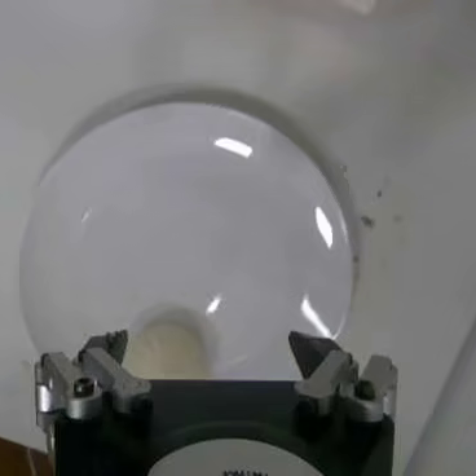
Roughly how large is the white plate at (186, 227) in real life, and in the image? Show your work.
True size ≈ 30.0 cm
Opposite edges: (31, 214), (352, 262)
Size in pixels = √((352 − 31)² + (262 − 214)²) = 325 px
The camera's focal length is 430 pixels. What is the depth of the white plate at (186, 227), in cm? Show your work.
Depth = focal length × true size / size in pixels = 430 × 30.0 / 325 = 39.7 cm
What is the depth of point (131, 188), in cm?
39.8
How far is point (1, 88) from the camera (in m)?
0.392
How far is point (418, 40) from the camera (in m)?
0.400
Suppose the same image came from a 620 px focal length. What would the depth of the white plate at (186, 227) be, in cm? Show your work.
Depth = focal length × true size / size in pixels = 620 × 30.0 / 325 = 57.2 cm
